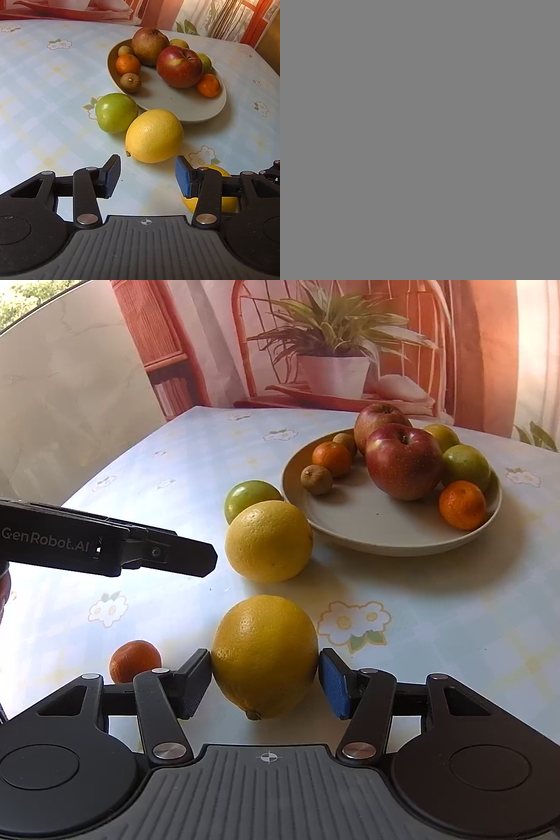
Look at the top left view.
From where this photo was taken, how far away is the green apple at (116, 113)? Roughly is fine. 21 centimetres
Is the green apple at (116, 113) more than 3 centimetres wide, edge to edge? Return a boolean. true
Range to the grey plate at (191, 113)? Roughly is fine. 29 centimetres
